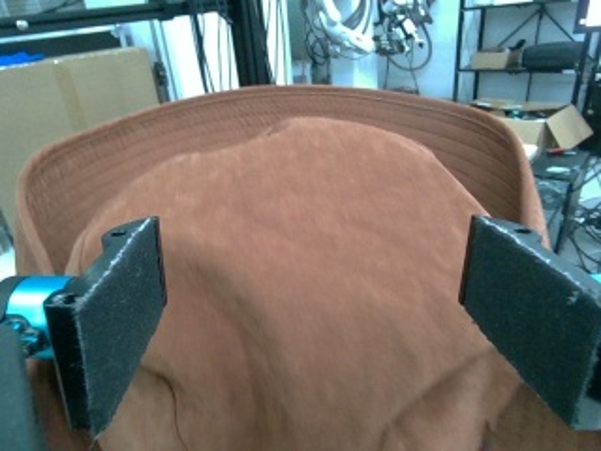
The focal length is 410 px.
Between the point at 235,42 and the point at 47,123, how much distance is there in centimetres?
86.6

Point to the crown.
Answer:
(314, 282)

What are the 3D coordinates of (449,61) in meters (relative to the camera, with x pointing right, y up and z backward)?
(1.067, 1.183, -3.007)

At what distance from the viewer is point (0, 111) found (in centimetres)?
143.2

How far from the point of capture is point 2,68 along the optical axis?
1.398 meters

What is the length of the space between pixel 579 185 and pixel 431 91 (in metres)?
1.897

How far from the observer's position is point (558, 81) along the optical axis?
259.7cm

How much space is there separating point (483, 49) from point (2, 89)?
2.822 m

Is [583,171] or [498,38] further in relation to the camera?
[498,38]

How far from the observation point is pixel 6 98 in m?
1.431

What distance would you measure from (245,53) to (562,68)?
6.801ft

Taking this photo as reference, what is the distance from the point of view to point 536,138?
2046 millimetres

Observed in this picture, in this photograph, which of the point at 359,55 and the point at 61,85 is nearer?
the point at 61,85

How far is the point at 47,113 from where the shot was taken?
1.540 m

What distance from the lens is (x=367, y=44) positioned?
99.25 inches

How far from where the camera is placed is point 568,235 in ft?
5.265

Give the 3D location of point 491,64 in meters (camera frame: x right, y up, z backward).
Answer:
(1.207, 1.023, -2.678)
